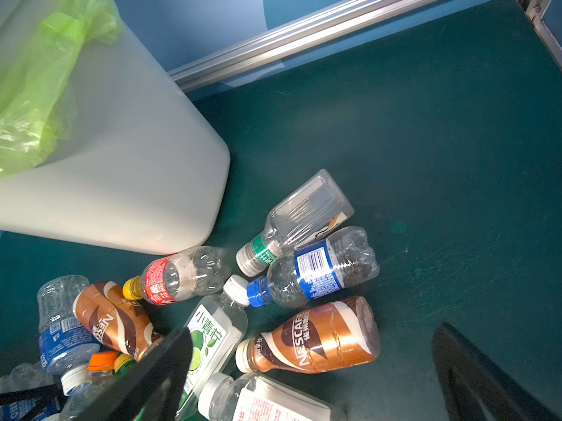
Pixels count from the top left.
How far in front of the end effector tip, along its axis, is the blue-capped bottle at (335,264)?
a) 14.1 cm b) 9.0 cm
a)
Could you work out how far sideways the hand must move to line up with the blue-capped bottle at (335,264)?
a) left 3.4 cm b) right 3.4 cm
b)
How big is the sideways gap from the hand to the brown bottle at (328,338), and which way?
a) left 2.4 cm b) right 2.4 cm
b)
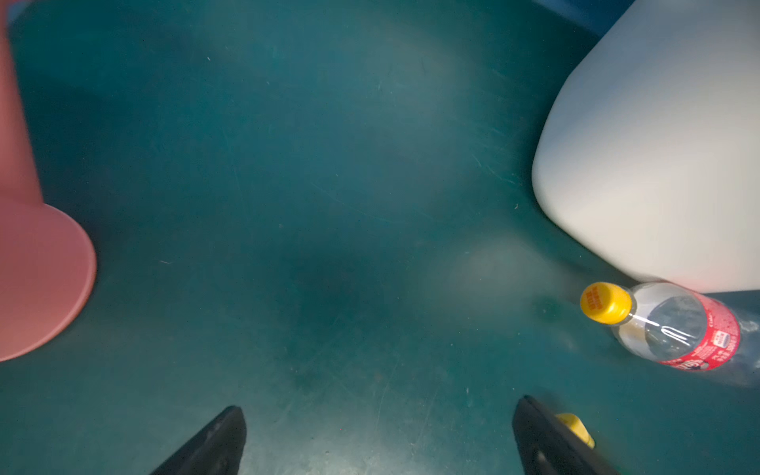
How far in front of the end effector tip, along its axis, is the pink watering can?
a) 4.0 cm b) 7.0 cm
b)
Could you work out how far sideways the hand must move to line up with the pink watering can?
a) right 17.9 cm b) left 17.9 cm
b)
